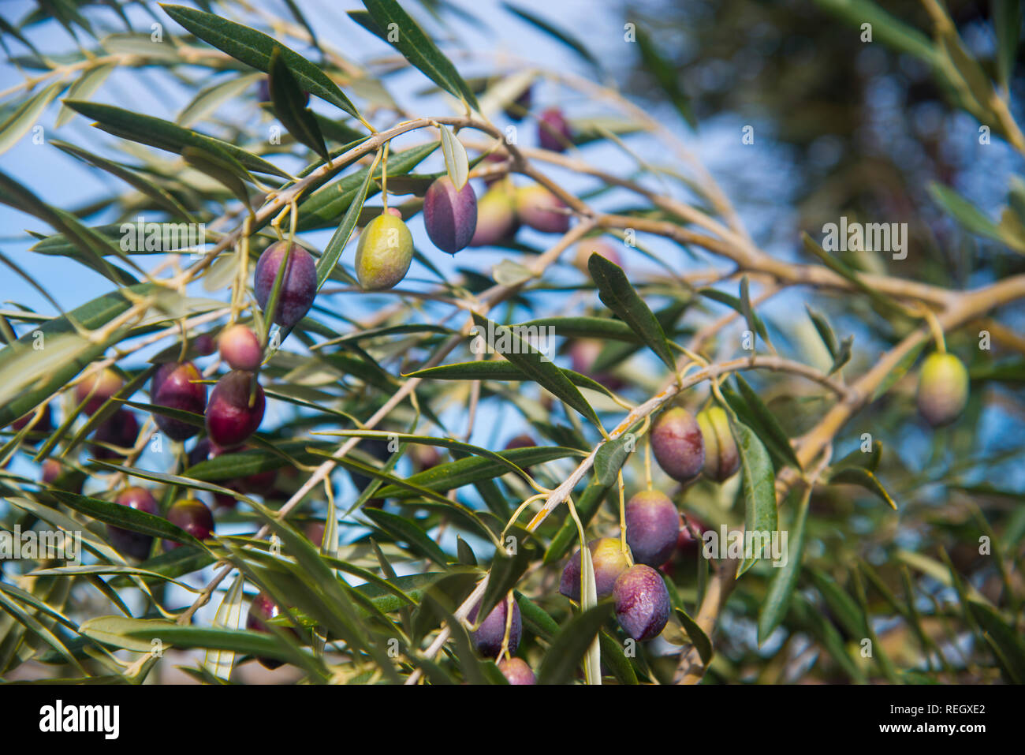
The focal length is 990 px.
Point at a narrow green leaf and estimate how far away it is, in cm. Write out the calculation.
Pixel: (166, 134)
Edges: (64, 102), (287, 173)
Span in pixels = √((287 − 64)² + (173 − 102)²) = 234 px
Physical span ≈ 6.0 cm
Depth = focal length × physical span / span in pixels = 990 × 6.0 / 234 = 25.4 cm
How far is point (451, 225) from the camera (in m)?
0.284
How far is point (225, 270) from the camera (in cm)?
25.9
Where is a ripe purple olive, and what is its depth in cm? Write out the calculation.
Pixel: (289, 284)
Edges: (281, 241), (292, 325)
Span in pixels = √((292 − 281)² + (325 − 241)²) = 85 px
Physical span ≈ 2.2 cm
Depth = focal length × physical span / span in pixels = 990 × 2.2 / 85 = 25.6 cm
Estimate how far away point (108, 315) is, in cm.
24.8
